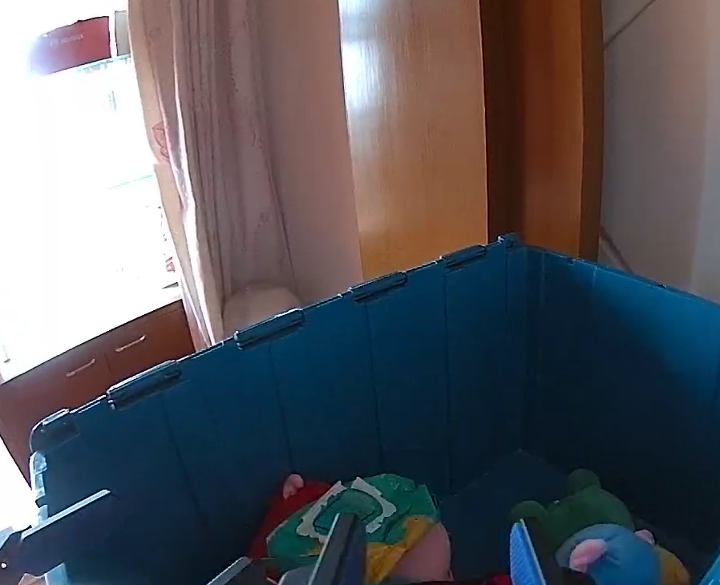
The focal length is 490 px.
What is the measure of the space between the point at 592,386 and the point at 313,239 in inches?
37.87

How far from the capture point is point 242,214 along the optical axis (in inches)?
53.92

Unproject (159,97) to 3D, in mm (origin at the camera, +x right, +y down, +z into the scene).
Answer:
(-483, -483, 1049)

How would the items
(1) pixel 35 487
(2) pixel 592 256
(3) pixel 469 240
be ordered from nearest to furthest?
(1) pixel 35 487, (2) pixel 592 256, (3) pixel 469 240

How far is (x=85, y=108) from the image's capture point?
1176 millimetres

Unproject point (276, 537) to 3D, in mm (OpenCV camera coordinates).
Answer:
(-70, 184, 344)

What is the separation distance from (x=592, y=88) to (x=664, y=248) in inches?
9.48

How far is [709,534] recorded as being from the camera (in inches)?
15.73

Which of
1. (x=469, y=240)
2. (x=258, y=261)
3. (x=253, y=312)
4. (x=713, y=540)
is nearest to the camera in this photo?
(x=713, y=540)

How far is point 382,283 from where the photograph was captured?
0.47m

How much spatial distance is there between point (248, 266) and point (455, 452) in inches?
39.39

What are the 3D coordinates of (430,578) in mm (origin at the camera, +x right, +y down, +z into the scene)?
(53, 229, 347)

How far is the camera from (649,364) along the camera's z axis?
1.493 feet

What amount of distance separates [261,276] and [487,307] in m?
1.00

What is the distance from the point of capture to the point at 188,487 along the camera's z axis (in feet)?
1.24

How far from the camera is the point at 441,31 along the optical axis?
605mm

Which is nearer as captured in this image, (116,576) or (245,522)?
(116,576)

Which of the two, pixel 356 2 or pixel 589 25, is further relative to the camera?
pixel 356 2

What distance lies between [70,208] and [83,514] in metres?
1.36

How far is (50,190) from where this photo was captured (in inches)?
47.50

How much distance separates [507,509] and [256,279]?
106.8cm

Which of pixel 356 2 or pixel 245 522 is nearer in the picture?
pixel 245 522

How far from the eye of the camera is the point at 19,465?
1.12 meters
